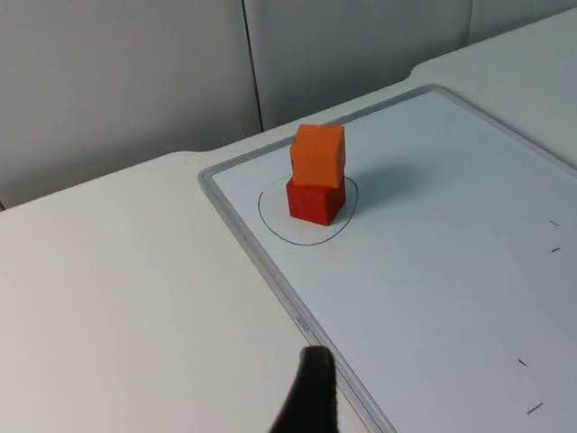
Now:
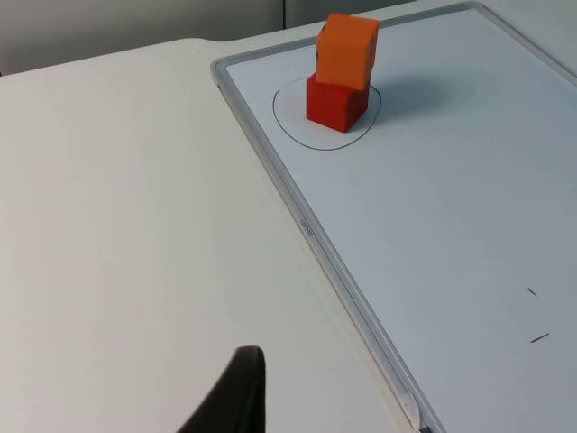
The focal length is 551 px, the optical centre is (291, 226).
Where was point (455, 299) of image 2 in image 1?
[451, 379]
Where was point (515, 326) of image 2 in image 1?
[510, 399]
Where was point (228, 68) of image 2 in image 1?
[214, 176]
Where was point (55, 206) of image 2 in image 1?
[64, 333]
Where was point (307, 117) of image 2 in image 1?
[292, 215]
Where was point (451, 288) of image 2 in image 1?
[445, 368]
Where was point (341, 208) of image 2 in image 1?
[332, 301]
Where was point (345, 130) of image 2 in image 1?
[328, 223]
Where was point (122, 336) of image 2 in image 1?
out of view
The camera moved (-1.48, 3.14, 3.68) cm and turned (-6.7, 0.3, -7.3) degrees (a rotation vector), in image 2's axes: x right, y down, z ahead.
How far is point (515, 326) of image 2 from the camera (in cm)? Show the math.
Same point in image 1: (510, 399)
Lens distortion: small
With the camera's turn undone = (510, 399) rotated by (6.7, -0.3, 7.3) degrees = (481, 355)
Parallax in x = 481 - 515 = -34 px
Pixels from centre = 481 - 291 = 190 px
Depth = (focal length · move right - pixels from centre · move ahead) / parallax = (551 · (-1.48) - 190 · 3.68) / (-34) = (-815.48 - 699.2) / (-34) = -1514.68 / (-34) = 44.5 cm
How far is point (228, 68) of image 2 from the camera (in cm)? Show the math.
Same point in image 1: (214, 176)
Lens distortion: small
With the camera's turn undone = (214, 176) rotated by (6.7, -0.3, 7.3) degrees = (221, 100)
Parallax in y = 100 - 68 = 32 px
Pixels from centre = 100 - 226 = -126 px
Depth = (focal length · move down - pixels from centre · move ahead) / parallax = (551 · 3.14 - (-126) · 3.68) / 32 = (1730.14 - (-463.68)) / 32 = 2193.82 / 32 = 68.6 cm
